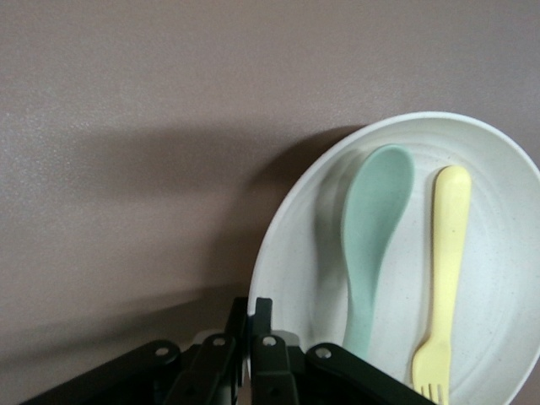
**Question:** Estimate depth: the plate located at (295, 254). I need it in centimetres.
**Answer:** Depth: 15.8 centimetres.

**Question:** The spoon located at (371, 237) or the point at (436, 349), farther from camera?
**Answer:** The point at (436, 349) is further.

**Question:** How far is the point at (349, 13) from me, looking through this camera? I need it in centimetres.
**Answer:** Around 16.6 centimetres.

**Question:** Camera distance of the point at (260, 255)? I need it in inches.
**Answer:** Close to 5.6 inches.

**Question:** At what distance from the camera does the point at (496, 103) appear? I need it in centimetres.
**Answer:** Around 20.4 centimetres.

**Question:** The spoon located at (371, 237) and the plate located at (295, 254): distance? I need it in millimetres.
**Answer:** Straight line: 38 millimetres.

